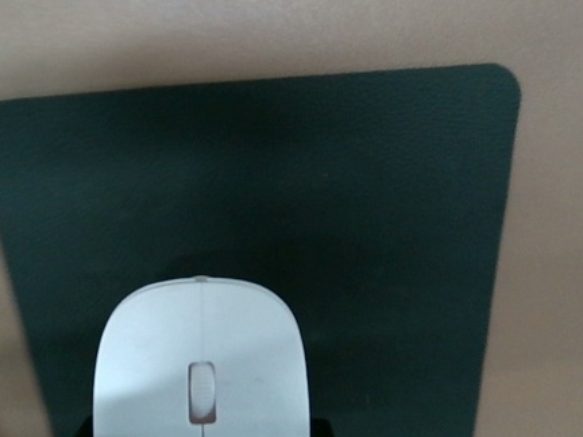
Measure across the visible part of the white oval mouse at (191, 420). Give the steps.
True size ≈ 5.6 cm
Edge pixels: (93, 421), (308, 419)
Apparent size = sqrt((308 - 93)^2 + (421 - 419)^2) = 215 px
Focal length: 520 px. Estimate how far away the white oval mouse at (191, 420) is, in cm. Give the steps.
Distance from the camera = focal length * true size / apparent size = 520 * 5.6 / 215 = 13.5 cm
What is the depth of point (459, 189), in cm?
16.5
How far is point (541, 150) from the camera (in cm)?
16.3
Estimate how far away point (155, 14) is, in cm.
14.2
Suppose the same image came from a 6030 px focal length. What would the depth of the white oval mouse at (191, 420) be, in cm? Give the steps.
Distance from the camera = focal length * true size / apparent size = 6030 * 5.6 / 215 = 157.1 cm
